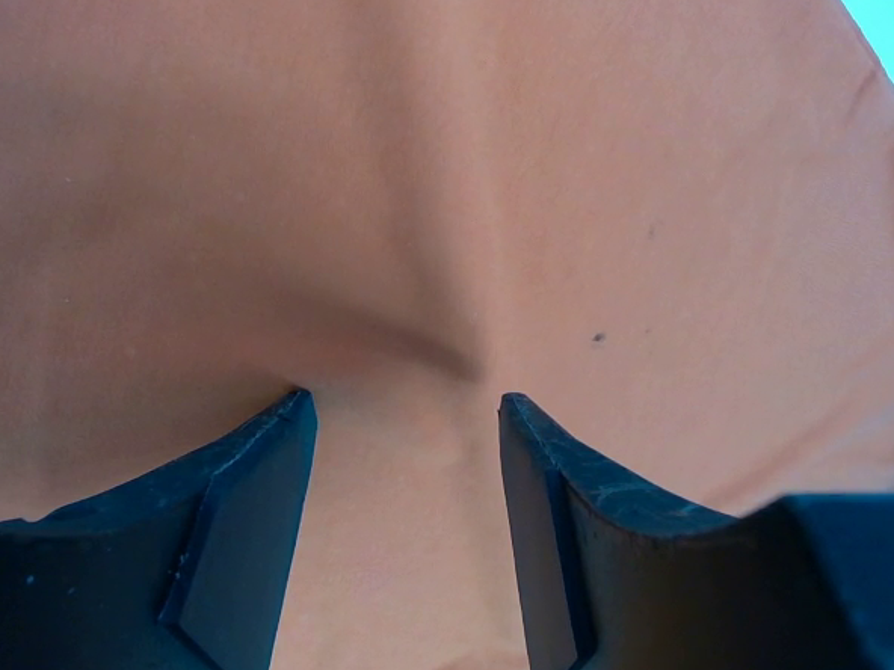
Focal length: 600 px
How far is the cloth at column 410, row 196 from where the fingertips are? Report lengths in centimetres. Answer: 5.1
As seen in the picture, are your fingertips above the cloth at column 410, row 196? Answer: no
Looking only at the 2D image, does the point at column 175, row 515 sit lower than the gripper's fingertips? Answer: yes
